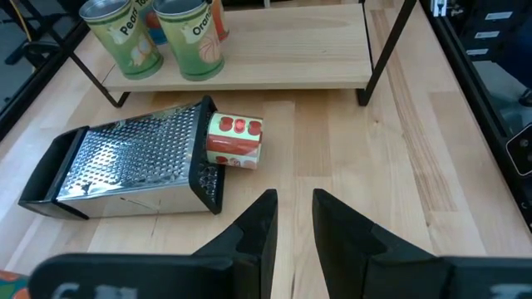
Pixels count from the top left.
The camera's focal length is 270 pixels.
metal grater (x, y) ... (125, 162)
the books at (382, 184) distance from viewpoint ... No books in this image
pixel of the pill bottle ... No pill bottle in this image
